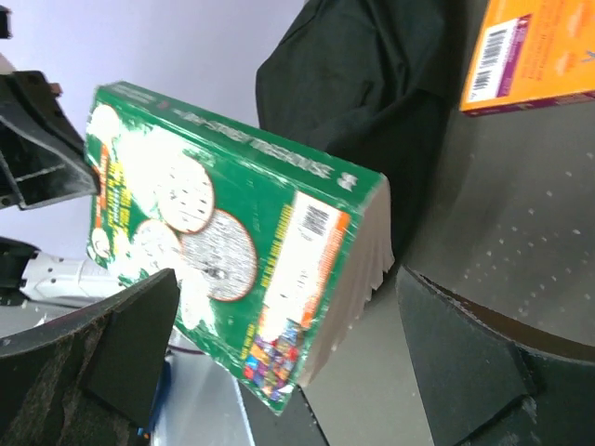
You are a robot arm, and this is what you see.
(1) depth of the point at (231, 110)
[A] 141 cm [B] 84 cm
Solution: B
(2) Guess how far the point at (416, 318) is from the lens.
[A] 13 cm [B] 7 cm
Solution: A
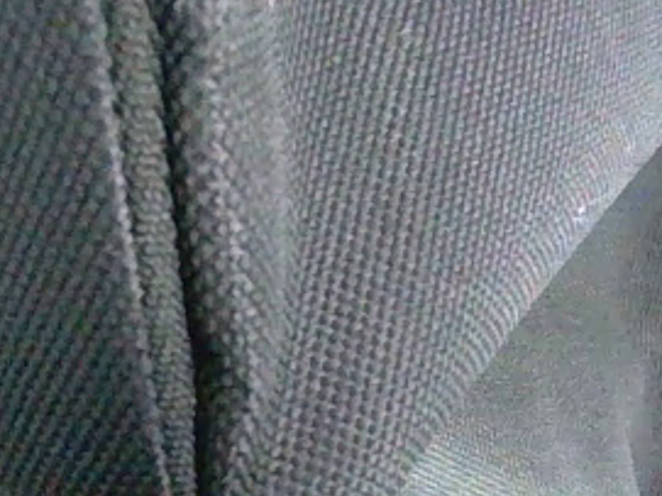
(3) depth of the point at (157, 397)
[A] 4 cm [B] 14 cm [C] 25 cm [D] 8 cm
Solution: D
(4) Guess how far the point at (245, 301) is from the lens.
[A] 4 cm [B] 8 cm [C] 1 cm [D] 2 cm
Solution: B
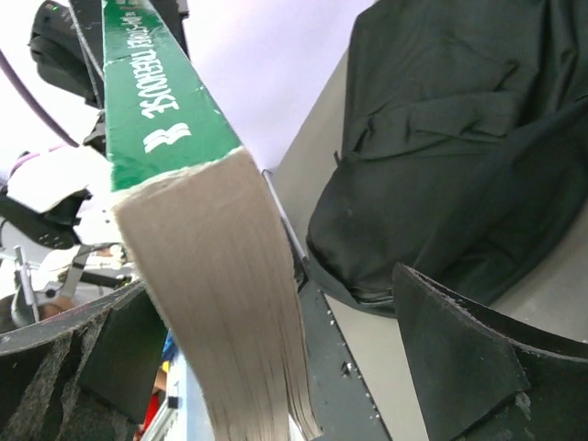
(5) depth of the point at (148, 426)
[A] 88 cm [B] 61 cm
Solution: A
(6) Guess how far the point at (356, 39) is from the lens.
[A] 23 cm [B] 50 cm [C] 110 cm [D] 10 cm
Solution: B
